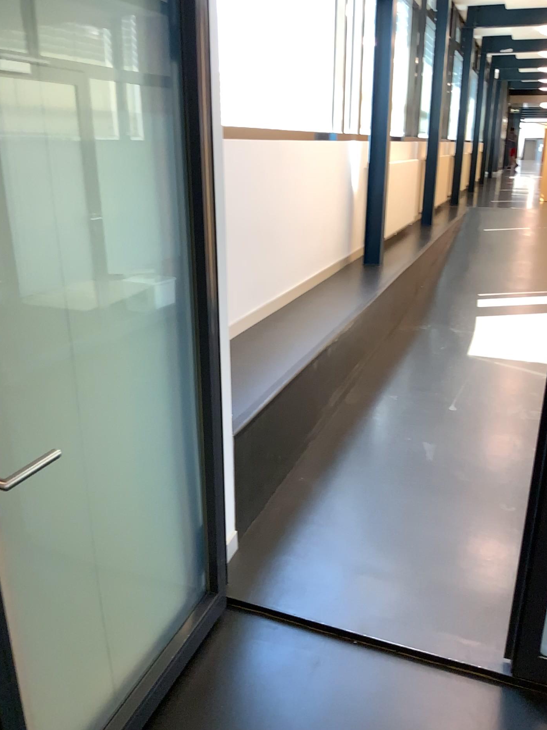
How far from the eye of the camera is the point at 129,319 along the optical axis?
5.35 feet

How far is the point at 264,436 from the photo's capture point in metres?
2.71

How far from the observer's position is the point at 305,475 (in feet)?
9.97

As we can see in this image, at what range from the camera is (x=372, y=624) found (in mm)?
2095

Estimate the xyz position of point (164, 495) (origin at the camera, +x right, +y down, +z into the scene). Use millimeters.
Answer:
(-333, 400, 1920)

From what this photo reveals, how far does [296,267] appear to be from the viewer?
4449 millimetres

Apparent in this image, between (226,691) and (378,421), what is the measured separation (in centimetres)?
199

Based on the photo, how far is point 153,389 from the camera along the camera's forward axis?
1783 millimetres

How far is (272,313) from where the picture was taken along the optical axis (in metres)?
4.04

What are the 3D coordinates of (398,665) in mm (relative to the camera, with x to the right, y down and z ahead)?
(394, 942, 1968)

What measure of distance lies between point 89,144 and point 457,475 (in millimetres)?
2321

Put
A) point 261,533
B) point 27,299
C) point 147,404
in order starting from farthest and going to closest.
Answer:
point 261,533 → point 147,404 → point 27,299

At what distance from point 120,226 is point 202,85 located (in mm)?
453

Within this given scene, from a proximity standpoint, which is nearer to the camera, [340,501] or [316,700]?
[316,700]

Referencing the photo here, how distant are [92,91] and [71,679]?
1422 millimetres

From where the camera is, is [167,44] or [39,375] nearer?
[39,375]

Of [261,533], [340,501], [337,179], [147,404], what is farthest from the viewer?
[337,179]

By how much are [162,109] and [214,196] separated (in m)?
0.44

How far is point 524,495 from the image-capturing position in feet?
9.30

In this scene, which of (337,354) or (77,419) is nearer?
(77,419)

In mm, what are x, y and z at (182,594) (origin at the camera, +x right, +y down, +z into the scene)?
(-303, 766, 2089)

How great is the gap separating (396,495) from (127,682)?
4.81 ft

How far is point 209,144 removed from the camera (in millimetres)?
1720
